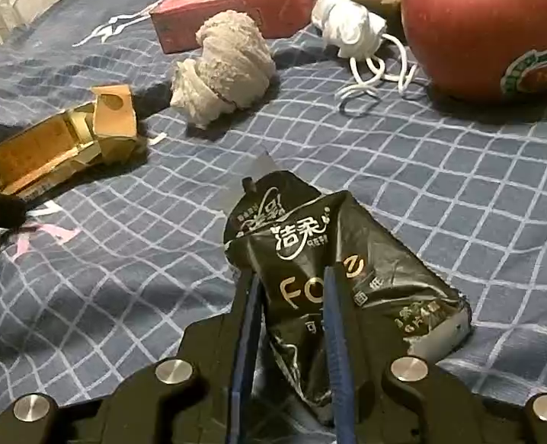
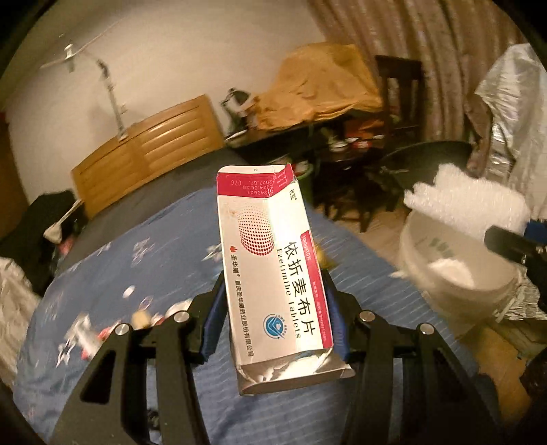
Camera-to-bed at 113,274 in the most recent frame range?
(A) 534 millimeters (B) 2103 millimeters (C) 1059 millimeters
A

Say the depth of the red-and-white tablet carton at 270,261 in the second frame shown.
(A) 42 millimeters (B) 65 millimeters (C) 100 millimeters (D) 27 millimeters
C

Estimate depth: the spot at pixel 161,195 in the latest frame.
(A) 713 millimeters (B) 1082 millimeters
B

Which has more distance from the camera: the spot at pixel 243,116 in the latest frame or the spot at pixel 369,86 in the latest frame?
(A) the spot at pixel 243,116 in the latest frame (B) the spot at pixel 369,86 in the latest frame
A

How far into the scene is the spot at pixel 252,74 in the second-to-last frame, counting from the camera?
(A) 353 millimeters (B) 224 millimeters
B

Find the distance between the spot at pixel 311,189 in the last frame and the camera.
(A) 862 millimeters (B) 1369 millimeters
B

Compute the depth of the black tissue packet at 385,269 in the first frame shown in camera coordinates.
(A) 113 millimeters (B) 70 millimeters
A

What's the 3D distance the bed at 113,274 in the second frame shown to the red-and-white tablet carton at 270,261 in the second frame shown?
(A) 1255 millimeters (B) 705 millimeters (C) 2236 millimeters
B

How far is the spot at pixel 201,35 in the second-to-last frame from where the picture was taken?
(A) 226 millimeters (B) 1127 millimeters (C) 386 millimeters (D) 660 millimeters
A

